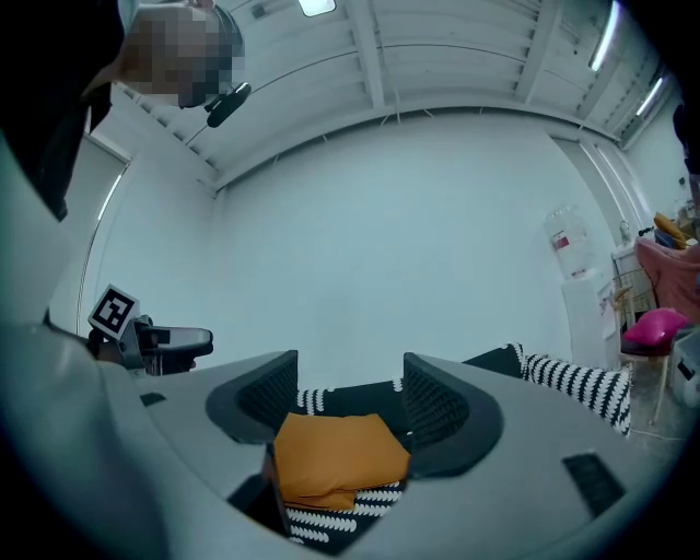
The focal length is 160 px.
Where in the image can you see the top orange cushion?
[337, 453]

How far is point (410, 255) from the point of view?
0.905m

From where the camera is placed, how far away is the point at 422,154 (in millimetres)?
1024

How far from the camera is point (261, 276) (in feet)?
3.683

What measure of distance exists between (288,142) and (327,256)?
1.133 meters

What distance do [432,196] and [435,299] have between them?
65.5 centimetres

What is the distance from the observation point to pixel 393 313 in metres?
0.861

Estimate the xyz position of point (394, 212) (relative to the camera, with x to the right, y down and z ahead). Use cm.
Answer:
(27.3, -40.0, 98.4)

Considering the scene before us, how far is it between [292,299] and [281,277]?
7.05 inches

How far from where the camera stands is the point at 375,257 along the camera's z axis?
95.3cm

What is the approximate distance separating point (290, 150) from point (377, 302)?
1.621m

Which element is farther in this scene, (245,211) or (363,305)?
(245,211)

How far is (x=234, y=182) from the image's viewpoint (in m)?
1.447

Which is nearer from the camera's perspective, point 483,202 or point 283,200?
point 483,202

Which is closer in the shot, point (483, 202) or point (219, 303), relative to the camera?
point (483, 202)

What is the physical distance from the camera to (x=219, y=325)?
113.4 centimetres

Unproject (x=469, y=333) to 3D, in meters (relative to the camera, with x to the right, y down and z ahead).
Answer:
(0.621, 0.297, 0.732)

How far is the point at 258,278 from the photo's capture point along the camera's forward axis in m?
1.125
